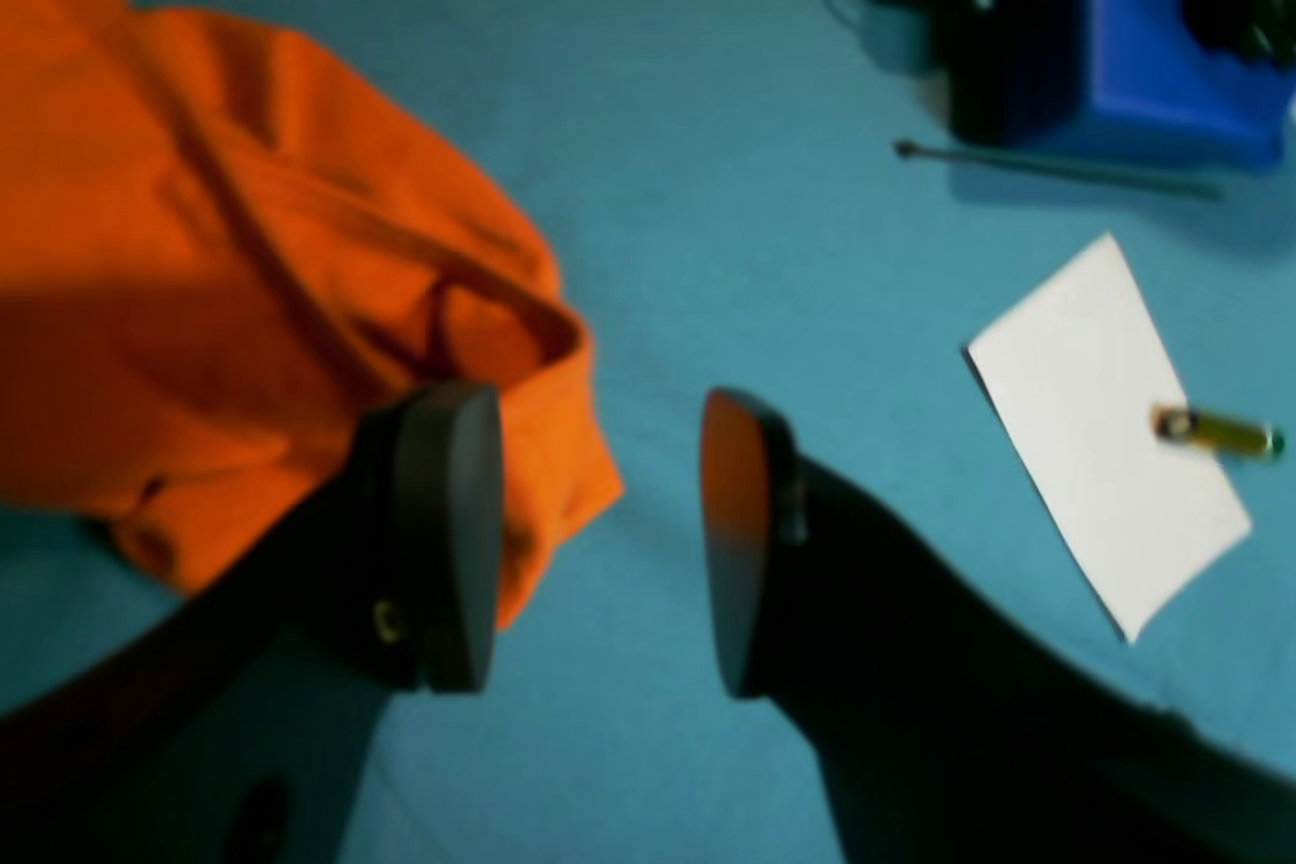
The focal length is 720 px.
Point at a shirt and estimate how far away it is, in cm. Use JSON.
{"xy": [82, 292], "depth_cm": 14.9}
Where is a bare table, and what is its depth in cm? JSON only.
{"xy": [753, 239], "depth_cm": 23.3}
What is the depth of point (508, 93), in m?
0.210
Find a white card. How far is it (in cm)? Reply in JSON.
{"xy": [1106, 423], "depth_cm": 27.3}
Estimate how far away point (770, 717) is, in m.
0.250
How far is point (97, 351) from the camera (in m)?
0.154
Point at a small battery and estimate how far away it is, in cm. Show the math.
Location: (1216, 433)
Opposite edges: (1151, 417), (1283, 449)
Apparent size = sqrt((1283 - 1151)^2 + (449 - 417)^2) = 136 px
Actual size: about 5.4 cm
Distance from the camera = focal length * actual size / apparent size = 720 * 5.4 / 136 = 28.6 cm
